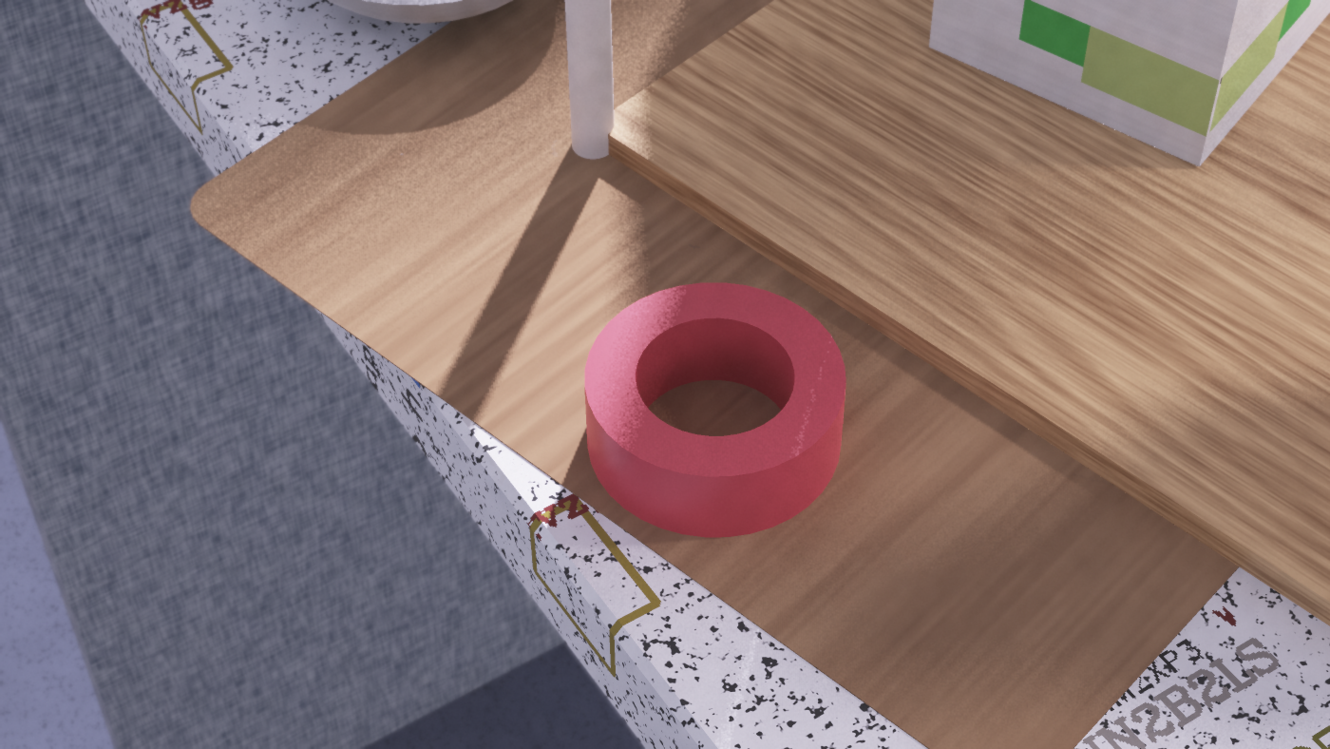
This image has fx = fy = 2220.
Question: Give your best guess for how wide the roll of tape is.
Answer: 51 millimeters

